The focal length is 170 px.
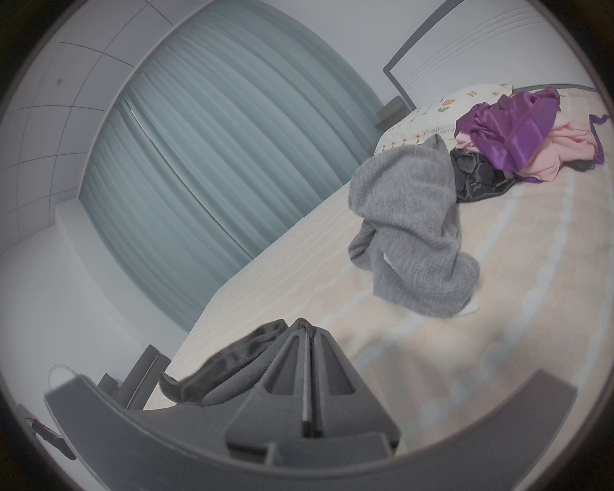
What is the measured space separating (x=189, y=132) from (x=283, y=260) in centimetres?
142.8

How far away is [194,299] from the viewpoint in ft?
5.369

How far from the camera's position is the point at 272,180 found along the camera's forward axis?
4.047 feet

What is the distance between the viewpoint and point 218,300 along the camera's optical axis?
0.885 metres

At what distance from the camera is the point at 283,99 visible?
3.296ft

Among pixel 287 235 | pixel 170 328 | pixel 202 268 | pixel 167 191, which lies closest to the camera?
pixel 287 235

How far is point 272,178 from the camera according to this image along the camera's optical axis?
1.229 m

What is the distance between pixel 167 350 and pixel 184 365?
186.3cm

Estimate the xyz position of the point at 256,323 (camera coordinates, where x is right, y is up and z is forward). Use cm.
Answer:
(-11.5, -17.7, 34.8)

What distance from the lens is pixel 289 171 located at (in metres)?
1.215

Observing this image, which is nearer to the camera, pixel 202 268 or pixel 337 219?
pixel 337 219

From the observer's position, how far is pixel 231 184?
122.8 centimetres

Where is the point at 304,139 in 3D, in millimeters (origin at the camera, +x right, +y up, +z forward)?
(-13, 812, 1130)

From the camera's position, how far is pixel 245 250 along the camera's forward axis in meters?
1.433

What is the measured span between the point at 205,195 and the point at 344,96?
4.636 ft

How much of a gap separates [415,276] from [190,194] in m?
1.644

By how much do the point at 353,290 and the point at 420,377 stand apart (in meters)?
0.142

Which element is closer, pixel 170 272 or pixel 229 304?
pixel 229 304

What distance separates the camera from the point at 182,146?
107.5cm

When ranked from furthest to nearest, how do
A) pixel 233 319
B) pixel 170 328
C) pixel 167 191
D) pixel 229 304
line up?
pixel 170 328 > pixel 167 191 > pixel 229 304 > pixel 233 319

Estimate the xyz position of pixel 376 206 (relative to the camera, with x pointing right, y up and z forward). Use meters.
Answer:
(0.077, 0.044, 0.172)

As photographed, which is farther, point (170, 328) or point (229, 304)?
point (170, 328)

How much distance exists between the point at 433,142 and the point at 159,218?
1.989 metres
